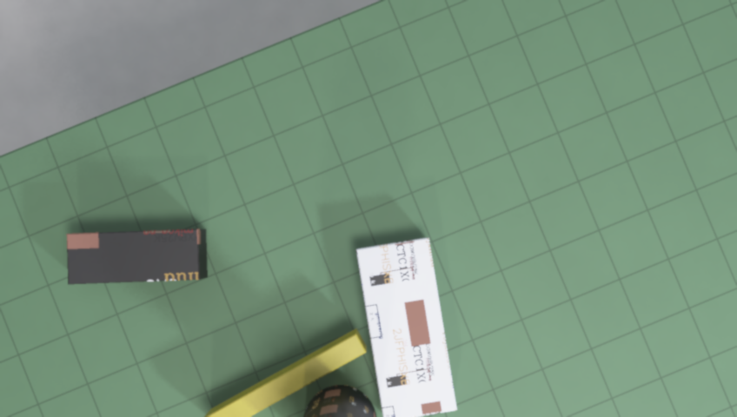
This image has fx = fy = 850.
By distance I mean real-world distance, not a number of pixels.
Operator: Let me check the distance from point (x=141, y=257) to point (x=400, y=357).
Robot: 19.4cm
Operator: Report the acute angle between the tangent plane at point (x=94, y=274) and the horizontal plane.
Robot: 0 degrees
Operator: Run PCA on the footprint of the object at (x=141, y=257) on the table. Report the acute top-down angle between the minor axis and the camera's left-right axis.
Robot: 88 degrees
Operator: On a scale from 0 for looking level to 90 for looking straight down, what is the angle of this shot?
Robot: 88 degrees
